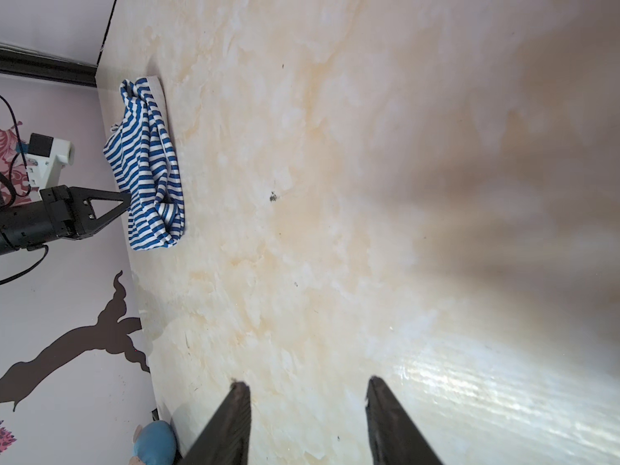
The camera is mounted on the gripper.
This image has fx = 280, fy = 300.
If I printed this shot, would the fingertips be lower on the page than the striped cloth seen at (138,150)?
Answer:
yes
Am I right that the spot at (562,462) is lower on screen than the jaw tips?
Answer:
yes
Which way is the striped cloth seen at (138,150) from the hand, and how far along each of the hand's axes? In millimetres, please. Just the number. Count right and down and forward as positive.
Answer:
-201, -22, +285
